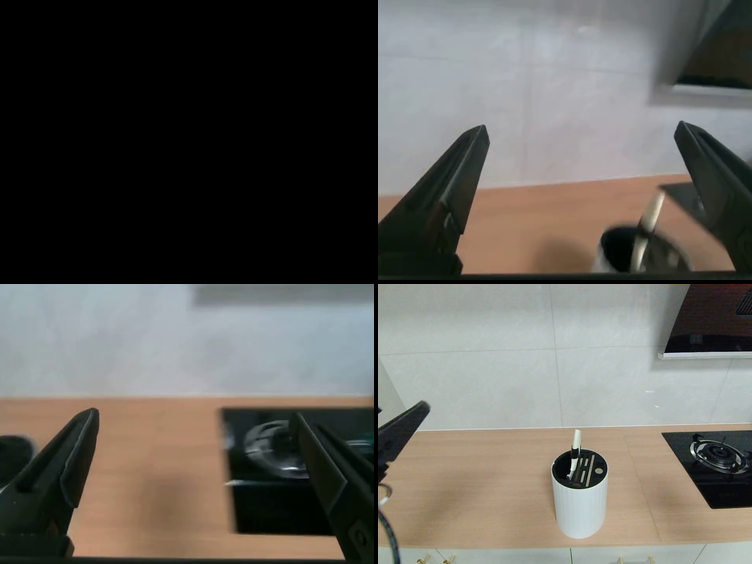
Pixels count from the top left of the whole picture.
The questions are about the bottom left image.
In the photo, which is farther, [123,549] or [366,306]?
[366,306]

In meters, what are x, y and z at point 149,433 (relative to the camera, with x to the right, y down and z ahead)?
(-0.108, 0.028, 0.718)

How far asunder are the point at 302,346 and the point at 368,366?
0.698 ft

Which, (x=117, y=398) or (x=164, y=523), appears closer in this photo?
(x=164, y=523)

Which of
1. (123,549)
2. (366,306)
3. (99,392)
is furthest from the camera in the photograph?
(99,392)

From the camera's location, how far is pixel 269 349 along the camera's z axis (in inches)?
28.89

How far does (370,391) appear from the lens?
0.81 m

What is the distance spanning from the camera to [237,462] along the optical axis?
0.62 metres

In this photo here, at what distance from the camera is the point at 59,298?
665 millimetres

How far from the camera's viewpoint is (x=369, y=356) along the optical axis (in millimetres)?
737

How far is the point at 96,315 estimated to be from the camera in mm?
689

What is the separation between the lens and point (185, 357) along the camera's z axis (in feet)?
2.49

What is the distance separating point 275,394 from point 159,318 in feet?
1.41

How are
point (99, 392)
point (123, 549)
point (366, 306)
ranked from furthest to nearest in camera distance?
1. point (99, 392)
2. point (366, 306)
3. point (123, 549)

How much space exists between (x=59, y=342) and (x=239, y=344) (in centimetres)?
52.9

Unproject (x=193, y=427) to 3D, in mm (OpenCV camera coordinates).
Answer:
(18, 11, 733)

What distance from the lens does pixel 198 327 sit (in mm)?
700

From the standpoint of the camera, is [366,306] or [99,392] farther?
[99,392]

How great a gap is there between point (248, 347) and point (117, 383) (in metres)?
0.42

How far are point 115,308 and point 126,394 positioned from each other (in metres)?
0.27

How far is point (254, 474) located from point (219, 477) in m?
0.08

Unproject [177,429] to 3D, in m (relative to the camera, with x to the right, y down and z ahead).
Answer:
(-0.029, 0.015, 0.729)

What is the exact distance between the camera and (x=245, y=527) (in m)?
0.49
